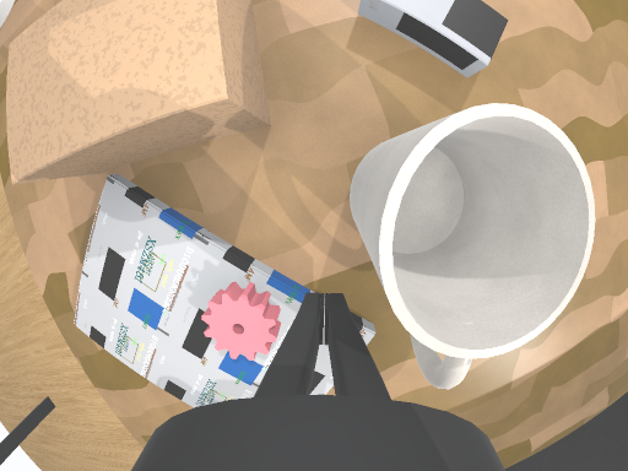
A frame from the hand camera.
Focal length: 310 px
* **range to the box near (x=129, y=84) (cm):** 8.1
* **the book near (x=168, y=294) camera depth (cm):** 16.5
* **the mug near (x=475, y=232) depth from viewpoint (cm):** 13.3
* **distance from camera to the gear near (x=245, y=315) (cm):** 14.7
* **distance from camera to the surface at (x=601, y=140) (cm):** 13.9
* **which nearer the surface at (x=566, y=57) or the surface at (x=124, y=469):** surface at (x=566, y=57)
* **farther target (the surface at (x=532, y=25), the surface at (x=38, y=384)):** surface at (x=38, y=384)
* **Distance (the box near (x=129, y=84), the gear near (x=245, y=315)) (cm):** 11.6
